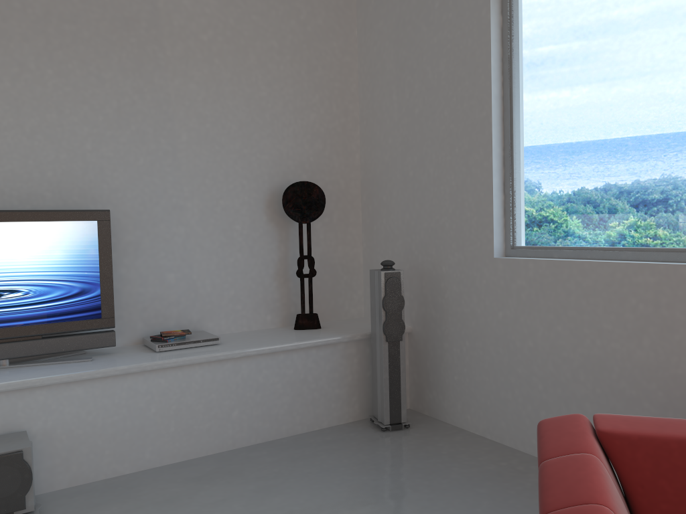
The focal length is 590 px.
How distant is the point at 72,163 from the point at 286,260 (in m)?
1.68

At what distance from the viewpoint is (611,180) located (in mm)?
3231

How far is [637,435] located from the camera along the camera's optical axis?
1891 mm

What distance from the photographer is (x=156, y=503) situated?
3101 mm

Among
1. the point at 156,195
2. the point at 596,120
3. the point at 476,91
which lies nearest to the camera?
the point at 596,120

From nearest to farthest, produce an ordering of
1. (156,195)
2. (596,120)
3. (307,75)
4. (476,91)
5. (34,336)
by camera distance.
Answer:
(596,120) < (34,336) < (476,91) < (156,195) < (307,75)

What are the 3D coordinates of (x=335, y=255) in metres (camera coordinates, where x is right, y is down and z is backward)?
(-0.06, -0.01, -4.93)

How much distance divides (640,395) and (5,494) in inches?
125

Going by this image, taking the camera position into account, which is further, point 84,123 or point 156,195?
point 156,195

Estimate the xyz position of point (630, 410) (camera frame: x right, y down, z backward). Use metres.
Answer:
(1.48, 0.79, -3.06)

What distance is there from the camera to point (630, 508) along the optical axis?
6.12 ft

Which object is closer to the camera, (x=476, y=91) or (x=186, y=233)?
(x=476, y=91)

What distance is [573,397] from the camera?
11.0ft

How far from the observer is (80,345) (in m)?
3.67

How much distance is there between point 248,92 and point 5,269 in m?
2.09

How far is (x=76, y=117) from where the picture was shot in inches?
152

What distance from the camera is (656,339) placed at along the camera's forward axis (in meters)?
2.93

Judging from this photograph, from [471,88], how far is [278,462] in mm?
2679

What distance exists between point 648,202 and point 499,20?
1534mm

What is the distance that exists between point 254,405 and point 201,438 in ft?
1.27

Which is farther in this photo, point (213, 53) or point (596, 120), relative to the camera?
point (213, 53)

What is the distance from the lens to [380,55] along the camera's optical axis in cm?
473

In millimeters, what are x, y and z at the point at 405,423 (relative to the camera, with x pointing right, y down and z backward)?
(436, 1164, -4137)
